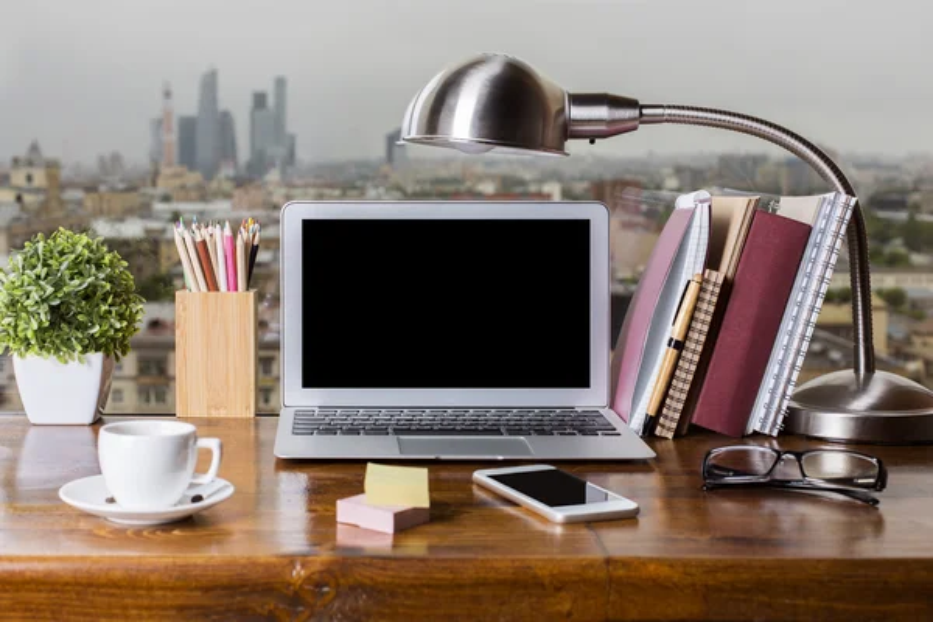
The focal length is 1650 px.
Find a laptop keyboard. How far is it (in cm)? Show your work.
Position in the image: (448, 422)
Edge pixels: (293, 425), (619, 434)
Size in the image = sqrt((619 - 293)^2 + (434 - 425)^2) = 326 px
Real size: about 28.8 cm
Depth = focal length * real size / size in the image = 1650 * 28.8 / 326 = 145.8 cm
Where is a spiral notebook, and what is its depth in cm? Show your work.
Position in the image: (800, 308)
Edge pixels: (765, 433), (837, 193)
Size in the image = sqrt((837 - 765)^2 + (433 - 193)^2) = 251 px
Real size: about 22.5 cm
Depth = focal length * real size / size in the image = 1650 * 22.5 / 251 = 147.9 cm
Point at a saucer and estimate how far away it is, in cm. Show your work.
Position in the image: (115, 513)
Edge pixels: (59, 496), (227, 498)
Size in the image = sqrt((227 - 59)^2 + (498 - 496)^2) = 168 px
Real size: about 12.4 cm
Depth = focal length * real size / size in the image = 1650 * 12.4 / 168 = 121.8 cm
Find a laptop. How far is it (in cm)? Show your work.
Position in the image: (447, 333)
Edge pixels: (282, 321), (608, 342)
Size in the image = sqrt((608 - 282)^2 + (342 - 321)^2) = 327 px
Real size: about 30.1 cm
Depth = focal length * real size / size in the image = 1650 * 30.1 / 327 = 151.9 cm
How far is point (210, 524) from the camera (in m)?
1.198
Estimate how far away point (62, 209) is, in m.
1.947
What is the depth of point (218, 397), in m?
1.543
